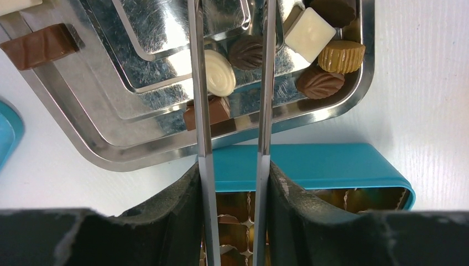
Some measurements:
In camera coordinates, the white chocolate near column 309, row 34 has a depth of 164 mm.
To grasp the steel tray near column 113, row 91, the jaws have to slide left.
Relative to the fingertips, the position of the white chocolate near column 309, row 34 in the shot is higher.
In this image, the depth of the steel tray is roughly 196 mm.
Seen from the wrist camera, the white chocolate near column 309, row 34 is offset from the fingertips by 52 mm to the right.
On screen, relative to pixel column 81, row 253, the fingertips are higher.
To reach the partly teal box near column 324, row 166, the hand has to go right.
